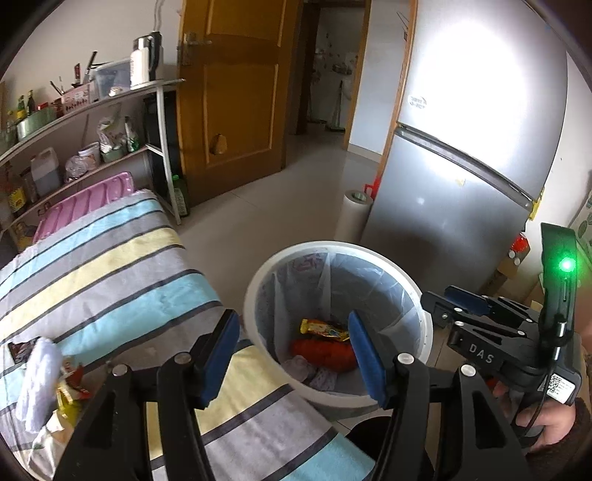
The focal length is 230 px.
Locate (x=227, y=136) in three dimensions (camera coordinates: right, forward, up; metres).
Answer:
(-0.364, 1.122, 0.660)

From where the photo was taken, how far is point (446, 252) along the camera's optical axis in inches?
23.36

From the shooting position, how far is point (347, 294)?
0.39 metres

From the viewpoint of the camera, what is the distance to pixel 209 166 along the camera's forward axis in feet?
3.75

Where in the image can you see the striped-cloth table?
(93,274)

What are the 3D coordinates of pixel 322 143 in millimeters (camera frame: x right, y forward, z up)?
(353, 2431, 1294)

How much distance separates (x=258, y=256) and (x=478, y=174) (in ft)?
2.86

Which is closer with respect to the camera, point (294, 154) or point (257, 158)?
point (257, 158)

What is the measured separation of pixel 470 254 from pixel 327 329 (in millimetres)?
523

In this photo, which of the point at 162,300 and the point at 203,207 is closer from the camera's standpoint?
the point at 162,300

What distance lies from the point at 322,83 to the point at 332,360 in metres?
3.36

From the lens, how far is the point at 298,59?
1922mm

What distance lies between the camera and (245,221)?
1.14 metres

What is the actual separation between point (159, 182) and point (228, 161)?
420 millimetres

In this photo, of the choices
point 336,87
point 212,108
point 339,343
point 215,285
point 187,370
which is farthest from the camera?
point 336,87

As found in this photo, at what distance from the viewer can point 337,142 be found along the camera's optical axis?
101.58 inches

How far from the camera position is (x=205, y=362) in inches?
2.79

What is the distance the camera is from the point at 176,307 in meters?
0.19
